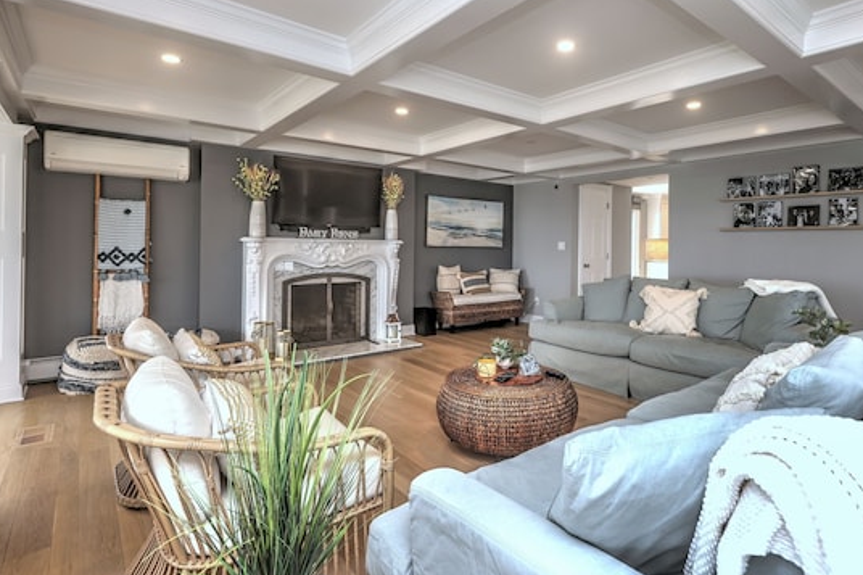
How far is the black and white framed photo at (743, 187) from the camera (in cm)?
553.9
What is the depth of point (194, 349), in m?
3.18
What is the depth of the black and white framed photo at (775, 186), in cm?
529.7
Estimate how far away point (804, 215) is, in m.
5.07
